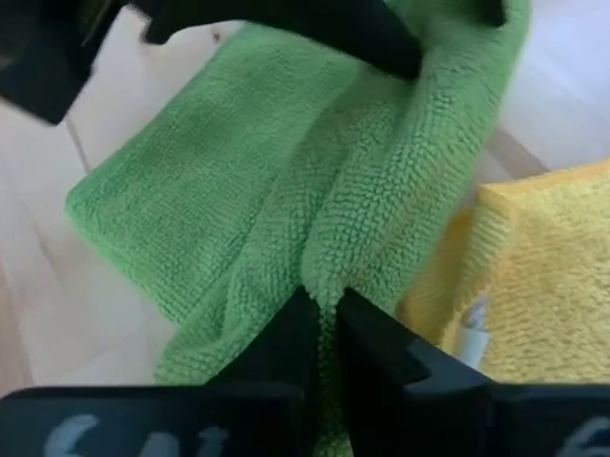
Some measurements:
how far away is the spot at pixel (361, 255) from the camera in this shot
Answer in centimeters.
10.2
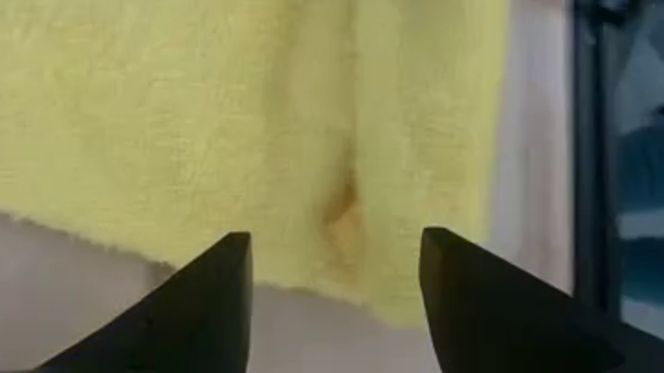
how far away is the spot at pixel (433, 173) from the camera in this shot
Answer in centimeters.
16.9
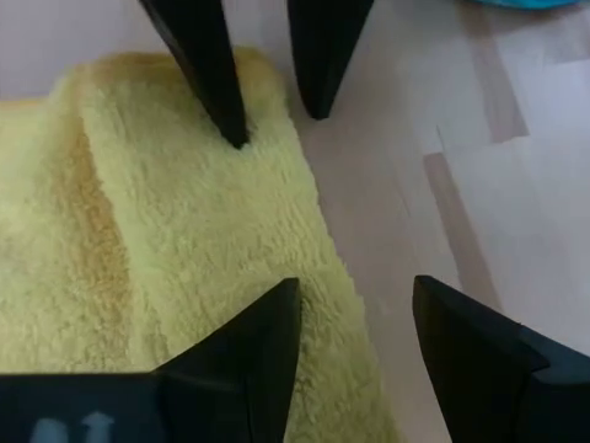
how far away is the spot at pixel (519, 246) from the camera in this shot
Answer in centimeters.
12.9
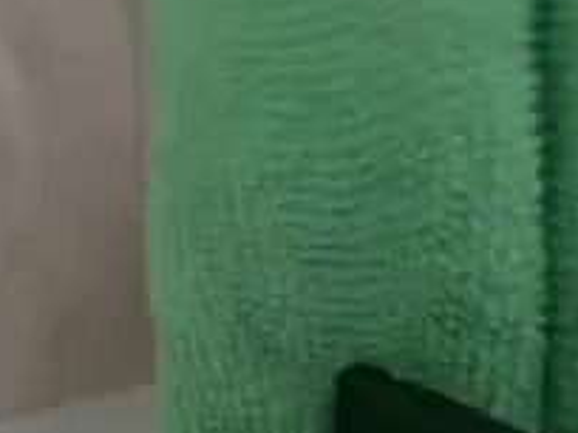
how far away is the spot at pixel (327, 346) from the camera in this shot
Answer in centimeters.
11.0
